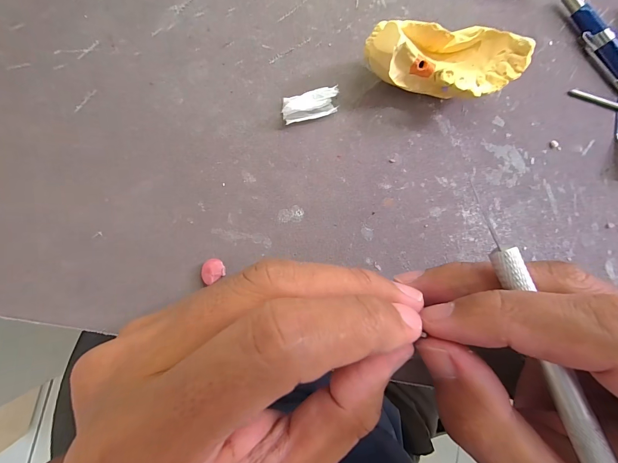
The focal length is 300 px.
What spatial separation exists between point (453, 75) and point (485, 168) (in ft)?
0.17

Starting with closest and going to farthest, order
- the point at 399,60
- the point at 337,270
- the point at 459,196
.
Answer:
the point at 337,270 → the point at 399,60 → the point at 459,196

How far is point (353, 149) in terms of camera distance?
14.4 cm

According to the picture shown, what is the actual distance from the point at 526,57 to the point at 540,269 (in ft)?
0.30

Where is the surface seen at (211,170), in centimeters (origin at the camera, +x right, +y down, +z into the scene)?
(-4.5, -2.8, 13.7)

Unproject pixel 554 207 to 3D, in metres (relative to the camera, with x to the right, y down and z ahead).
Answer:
(0.126, -0.012, 0.152)

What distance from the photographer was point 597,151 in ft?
0.52

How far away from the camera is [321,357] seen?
0.06 m

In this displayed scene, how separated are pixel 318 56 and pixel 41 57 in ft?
0.41

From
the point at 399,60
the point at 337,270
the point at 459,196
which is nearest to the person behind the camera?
the point at 337,270

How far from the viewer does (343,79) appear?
0.15 meters

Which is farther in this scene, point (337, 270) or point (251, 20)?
point (251, 20)

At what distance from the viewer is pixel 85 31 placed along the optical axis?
136mm

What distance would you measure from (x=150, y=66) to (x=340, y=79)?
89 millimetres

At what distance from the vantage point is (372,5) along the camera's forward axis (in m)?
0.15

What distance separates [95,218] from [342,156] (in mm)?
114

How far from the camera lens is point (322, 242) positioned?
5.48 inches

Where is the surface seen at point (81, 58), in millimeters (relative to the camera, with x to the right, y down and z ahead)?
(-103, -78, 135)

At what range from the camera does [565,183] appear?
15.4 centimetres

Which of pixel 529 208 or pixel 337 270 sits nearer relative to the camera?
pixel 337 270

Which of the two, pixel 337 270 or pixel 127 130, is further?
pixel 127 130

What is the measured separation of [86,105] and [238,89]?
6.7cm

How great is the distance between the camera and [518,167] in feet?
0.50
